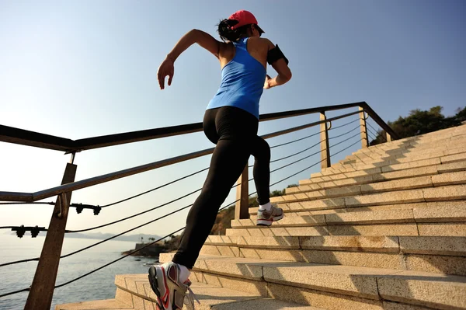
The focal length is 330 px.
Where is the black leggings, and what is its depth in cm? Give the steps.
Pixel: (224, 173)
Edge pixels: (187, 266), (248, 113)
Size in the image = sqrt((248 - 187)^2 + (266 - 113)^2) = 165 px
Real size ≈ 84.3 cm
Depth = focal length * real size / size in the image = 330 * 84.3 / 165 = 168.6 cm
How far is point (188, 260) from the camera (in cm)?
148.3
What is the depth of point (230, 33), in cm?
210.8
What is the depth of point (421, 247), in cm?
185.6
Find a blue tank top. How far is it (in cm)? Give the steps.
Pixel: (241, 81)
Edge pixels: (235, 106), (248, 38)
Size in the image = sqrt((248 - 235)^2 + (106 - 38)^2) = 69 px
Real size ≈ 40.5 cm
Depth = focal length * real size / size in the image = 330 * 40.5 / 69 = 193.7 cm
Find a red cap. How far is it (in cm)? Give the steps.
Pixel: (244, 19)
Edge pixels: (231, 15), (264, 31)
Size in the image = sqrt((264 - 231)^2 + (31 - 15)^2) = 37 px
Real size ≈ 24.4 cm
Depth = focal length * real size / size in the image = 330 * 24.4 / 37 = 217.6 cm
